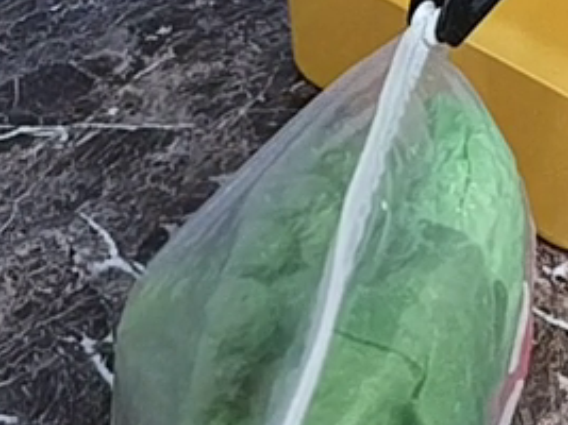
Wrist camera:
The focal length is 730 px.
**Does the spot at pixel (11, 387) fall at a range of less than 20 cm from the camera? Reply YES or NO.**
NO.

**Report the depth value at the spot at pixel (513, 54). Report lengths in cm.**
Around 56.4 cm.

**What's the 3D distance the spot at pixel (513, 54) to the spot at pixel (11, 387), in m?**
Around 0.446 m.

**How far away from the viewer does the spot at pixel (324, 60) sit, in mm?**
Around 491 mm.

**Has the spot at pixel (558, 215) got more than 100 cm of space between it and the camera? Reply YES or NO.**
NO.

